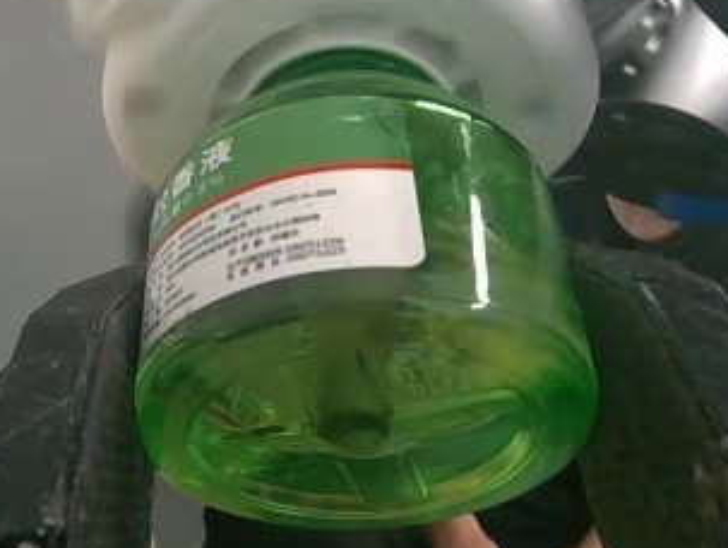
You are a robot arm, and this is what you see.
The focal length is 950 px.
**Question:** What depth does the camera see the green bottle @ 359,301 at?
(A) 16 centimetres
(B) 7 centimetres
(C) 35 centimetres
(D) 3 centimetres
**Answer:** B

**Question:** What depth does the camera see the point at 198,78 at?
(A) 5 centimetres
(B) 11 centimetres
(C) 15 centimetres
(D) 7 centimetres
**Answer:** B

**Question:** What depth does the camera see the point at 592,356 at?
(A) 9 centimetres
(B) 14 centimetres
(C) 4 centimetres
(D) 6 centimetres
**Answer:** A

**Question:** What depth does the camera see the point at 397,130 at?
(A) 3 centimetres
(B) 1 centimetre
(C) 5 centimetres
(D) 8 centimetres
**Answer:** D

**Question:** What depth does the camera see the point at 87,308 at?
(A) 9 centimetres
(B) 14 centimetres
(C) 5 centimetres
**Answer:** A

**Question:** What depth does the camera see the point at 493,164 at?
(A) 4 centimetres
(B) 9 centimetres
**Answer:** B

**Question:** Let me know the depth of the point at 657,299.
(A) 34 centimetres
(B) 8 centimetres
(C) 21 centimetres
(D) 13 centimetres
**Answer:** B

**Question:** How far away from the viewer does the point at 73,532 sit?
(A) 6 centimetres
(B) 13 centimetres
**Answer:** A

